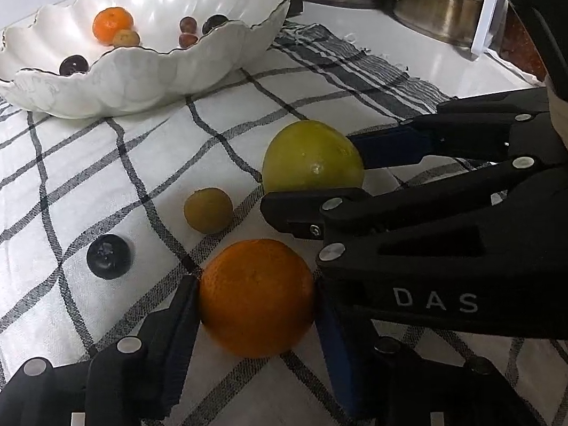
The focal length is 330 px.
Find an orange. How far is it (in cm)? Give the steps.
Location: (255, 293)
Edge pixels: (199, 298), (313, 298)
Apparent size = 313 - 199 = 114 px
Actual size: about 3.8 cm
Depth = focal length * actual size / apparent size = 330 * 3.8 / 114 = 11.0 cm
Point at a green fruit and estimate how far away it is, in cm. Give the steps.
Location: (306, 156)
Edge pixels: (264, 157), (357, 152)
Apparent size = sqrt((357 - 264)^2 + (157 - 152)^2) = 93 px
Actual size: about 4.2 cm
Depth = focal length * actual size / apparent size = 330 * 4.2 / 93 = 14.9 cm
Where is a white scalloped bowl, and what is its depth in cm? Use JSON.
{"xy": [125, 79], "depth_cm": 16.9}
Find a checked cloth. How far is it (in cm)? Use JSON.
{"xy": [33, 197], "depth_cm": 17.5}
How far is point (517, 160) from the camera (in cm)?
6.8
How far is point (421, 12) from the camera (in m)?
0.358
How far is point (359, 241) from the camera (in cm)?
7.8
